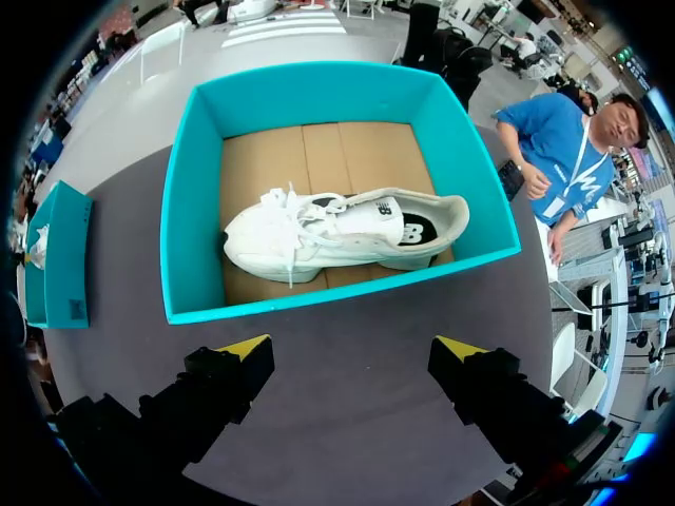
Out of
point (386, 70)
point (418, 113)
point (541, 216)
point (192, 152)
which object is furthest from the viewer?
point (541, 216)

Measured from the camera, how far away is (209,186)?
0.250 meters

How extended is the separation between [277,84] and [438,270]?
31.4 cm

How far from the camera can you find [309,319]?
0.289m

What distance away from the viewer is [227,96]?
21.3 cm

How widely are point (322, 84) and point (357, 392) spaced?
45.3cm

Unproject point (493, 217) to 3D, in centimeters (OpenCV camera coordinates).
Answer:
(18.0, -5.4, 24.2)

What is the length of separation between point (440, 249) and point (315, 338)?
0.198m

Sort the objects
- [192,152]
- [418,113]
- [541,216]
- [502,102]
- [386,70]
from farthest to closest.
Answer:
1. [502,102]
2. [541,216]
3. [418,113]
4. [386,70]
5. [192,152]

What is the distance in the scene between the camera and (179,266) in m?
0.163

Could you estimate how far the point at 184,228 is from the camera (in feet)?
0.585

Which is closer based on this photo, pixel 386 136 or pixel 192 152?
pixel 192 152

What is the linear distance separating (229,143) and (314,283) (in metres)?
0.281

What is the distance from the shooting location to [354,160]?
1.101 ft

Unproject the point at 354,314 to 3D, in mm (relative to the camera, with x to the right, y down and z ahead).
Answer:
(2, 77, 301)

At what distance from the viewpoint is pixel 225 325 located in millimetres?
266

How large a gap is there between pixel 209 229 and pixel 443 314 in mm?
363

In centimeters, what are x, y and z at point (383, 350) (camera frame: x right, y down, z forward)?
(4.4, 13.2, 29.9)

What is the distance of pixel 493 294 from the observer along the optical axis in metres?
0.349

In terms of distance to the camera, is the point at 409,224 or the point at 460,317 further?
the point at 460,317

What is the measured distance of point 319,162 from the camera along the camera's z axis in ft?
1.063

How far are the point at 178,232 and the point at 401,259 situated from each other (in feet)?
0.843

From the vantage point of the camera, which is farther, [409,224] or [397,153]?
[397,153]
